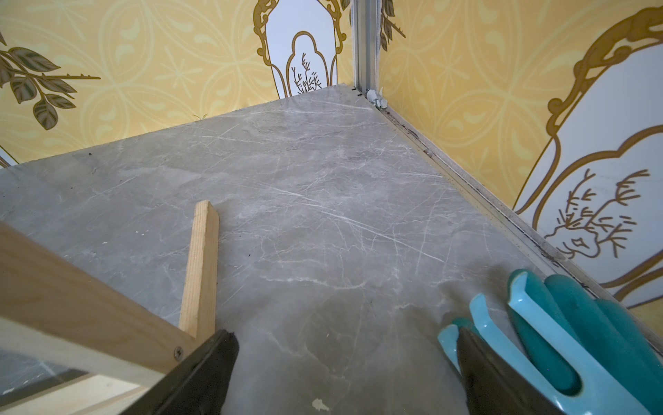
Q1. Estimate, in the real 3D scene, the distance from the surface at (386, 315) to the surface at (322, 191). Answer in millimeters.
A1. 140 millimeters.

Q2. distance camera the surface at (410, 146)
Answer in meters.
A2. 0.316 meters.

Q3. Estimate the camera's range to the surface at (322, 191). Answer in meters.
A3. 0.261 meters.

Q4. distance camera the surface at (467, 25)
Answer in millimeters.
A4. 282 millimeters.

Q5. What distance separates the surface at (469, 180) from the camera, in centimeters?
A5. 26.9 centimeters.

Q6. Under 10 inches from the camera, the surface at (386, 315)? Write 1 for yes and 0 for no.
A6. 1

